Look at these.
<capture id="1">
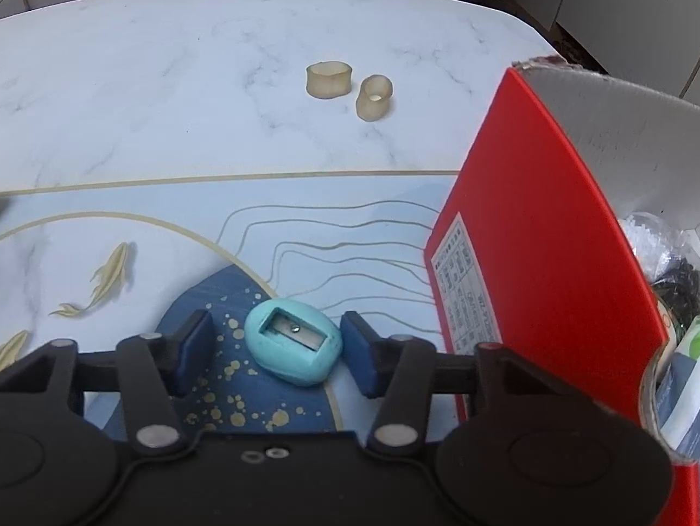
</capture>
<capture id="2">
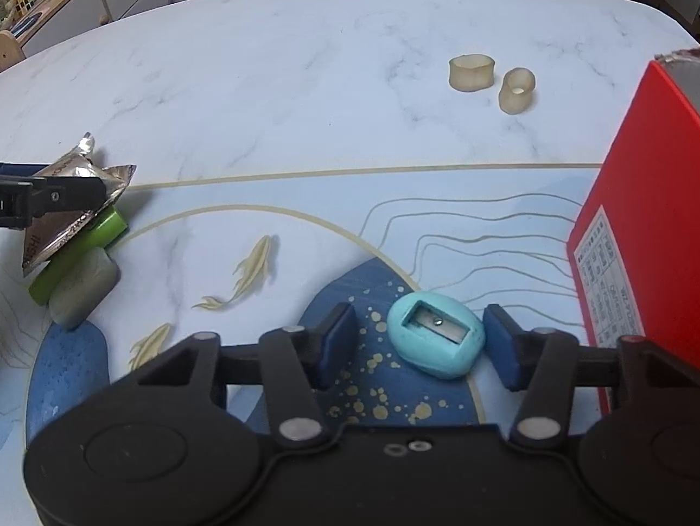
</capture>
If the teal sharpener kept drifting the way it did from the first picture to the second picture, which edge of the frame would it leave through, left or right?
right
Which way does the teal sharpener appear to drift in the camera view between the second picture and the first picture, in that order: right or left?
left
